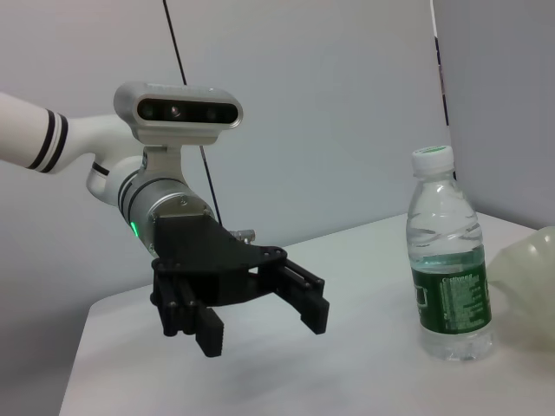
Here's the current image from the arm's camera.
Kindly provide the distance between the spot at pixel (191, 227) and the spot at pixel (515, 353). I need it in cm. 28.3
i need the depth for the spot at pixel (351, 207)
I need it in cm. 86.3
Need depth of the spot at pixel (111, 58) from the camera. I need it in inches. 29.2
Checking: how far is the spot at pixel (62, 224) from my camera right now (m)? 0.769
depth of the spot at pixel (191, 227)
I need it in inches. 14.7
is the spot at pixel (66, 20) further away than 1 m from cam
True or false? False
